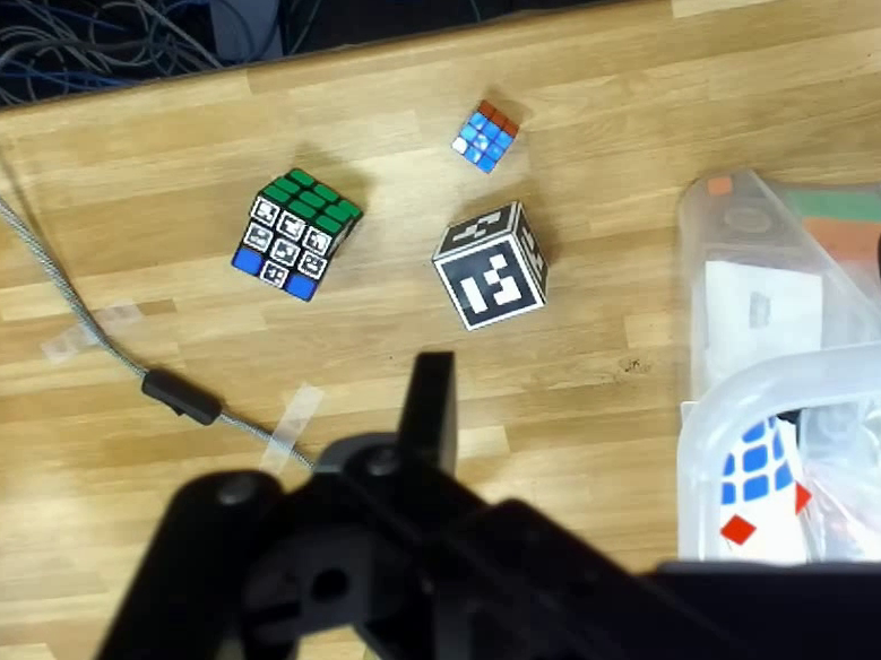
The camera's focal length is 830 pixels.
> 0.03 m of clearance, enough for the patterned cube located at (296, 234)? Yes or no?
No
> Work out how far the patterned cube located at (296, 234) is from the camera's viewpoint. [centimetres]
51.4 cm
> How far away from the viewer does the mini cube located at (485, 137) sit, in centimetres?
51.7 cm
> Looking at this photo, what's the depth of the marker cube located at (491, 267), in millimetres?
517 mm
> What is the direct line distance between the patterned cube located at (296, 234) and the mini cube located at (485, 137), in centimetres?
13.2 cm
